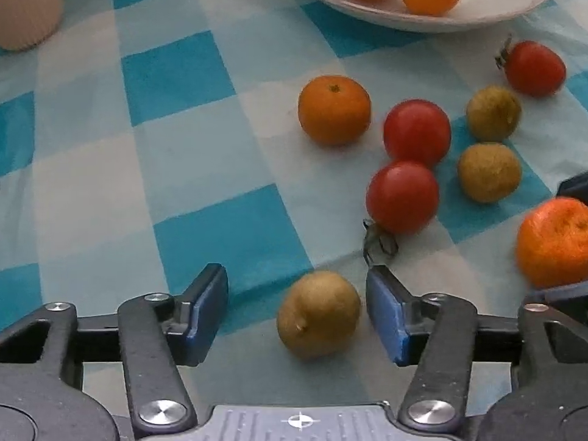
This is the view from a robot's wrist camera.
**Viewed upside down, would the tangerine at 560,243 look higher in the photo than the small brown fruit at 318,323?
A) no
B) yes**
A

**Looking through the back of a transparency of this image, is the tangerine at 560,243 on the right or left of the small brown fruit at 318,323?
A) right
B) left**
B

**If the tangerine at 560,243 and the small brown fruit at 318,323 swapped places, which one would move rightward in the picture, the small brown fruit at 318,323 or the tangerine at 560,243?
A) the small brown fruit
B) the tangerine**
A

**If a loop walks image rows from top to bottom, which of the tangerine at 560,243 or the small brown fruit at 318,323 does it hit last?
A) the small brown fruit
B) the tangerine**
A

